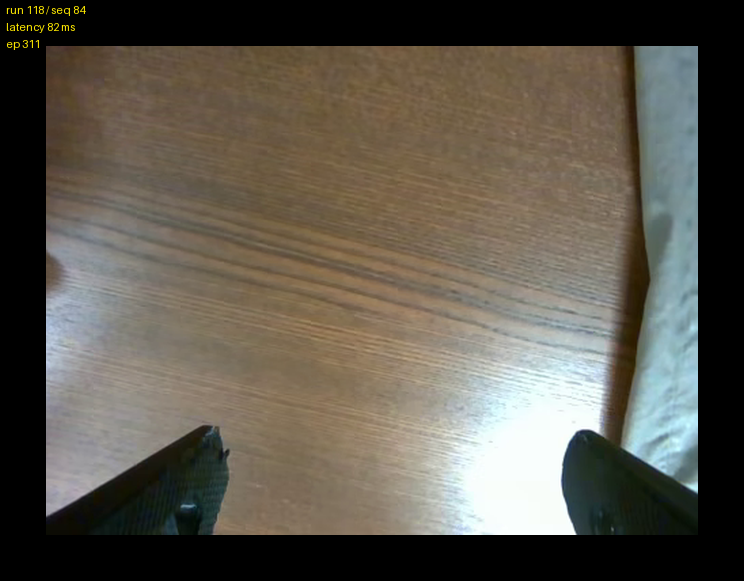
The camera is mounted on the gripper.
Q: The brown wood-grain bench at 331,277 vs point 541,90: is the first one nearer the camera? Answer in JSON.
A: {"answer": false}
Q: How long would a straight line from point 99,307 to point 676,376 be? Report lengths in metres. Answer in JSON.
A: {"answer_m": 0.325}
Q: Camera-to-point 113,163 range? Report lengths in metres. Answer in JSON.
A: {"answer_m": 0.238}
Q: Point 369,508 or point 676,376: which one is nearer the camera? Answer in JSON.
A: {"answer": "point 676,376"}
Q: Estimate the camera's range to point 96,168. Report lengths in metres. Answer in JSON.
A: {"answer_m": 0.239}
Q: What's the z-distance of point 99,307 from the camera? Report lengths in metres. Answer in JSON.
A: {"answer_m": 0.261}
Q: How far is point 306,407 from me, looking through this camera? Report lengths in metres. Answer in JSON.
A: {"answer_m": 0.265}
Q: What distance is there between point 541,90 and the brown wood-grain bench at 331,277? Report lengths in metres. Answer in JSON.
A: {"answer_m": 0.141}
